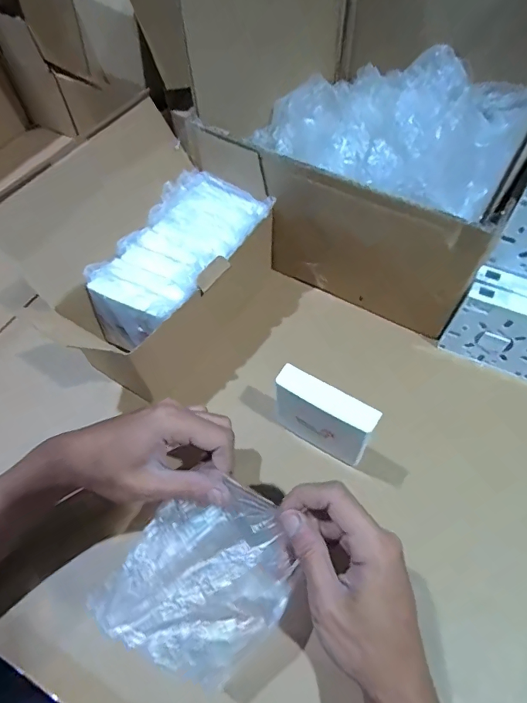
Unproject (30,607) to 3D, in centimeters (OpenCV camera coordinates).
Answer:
(-18.5, 20.3, 33.9)

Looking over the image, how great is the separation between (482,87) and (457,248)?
306mm

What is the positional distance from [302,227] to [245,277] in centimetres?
8.4

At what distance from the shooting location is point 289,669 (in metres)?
0.316

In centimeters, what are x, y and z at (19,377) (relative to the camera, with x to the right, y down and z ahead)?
(-25.5, 2.7, 45.5)

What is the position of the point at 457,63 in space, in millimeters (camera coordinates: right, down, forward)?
(215, -319, 501)

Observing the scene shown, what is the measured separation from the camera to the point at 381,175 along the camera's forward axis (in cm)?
45.0

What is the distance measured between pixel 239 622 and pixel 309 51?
63.6cm

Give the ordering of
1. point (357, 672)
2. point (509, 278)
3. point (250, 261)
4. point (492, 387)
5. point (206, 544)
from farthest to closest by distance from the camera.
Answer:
point (250, 261)
point (492, 387)
point (509, 278)
point (206, 544)
point (357, 672)

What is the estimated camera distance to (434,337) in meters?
0.469

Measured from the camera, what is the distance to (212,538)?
29.6 cm

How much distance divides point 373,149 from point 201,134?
0.177 m

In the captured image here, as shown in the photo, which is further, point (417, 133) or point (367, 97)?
point (367, 97)

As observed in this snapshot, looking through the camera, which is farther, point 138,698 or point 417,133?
point 417,133

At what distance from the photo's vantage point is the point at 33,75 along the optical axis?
0.631 m

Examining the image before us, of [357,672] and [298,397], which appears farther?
[298,397]

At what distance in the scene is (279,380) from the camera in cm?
35.3

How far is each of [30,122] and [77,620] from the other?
2.280ft

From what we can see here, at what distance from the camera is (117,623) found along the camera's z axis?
0.267m

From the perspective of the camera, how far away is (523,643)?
318mm

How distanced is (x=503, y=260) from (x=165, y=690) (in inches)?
17.79

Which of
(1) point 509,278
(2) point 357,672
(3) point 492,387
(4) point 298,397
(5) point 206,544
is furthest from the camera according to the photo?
(3) point 492,387

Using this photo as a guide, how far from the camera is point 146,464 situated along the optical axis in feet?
1.016
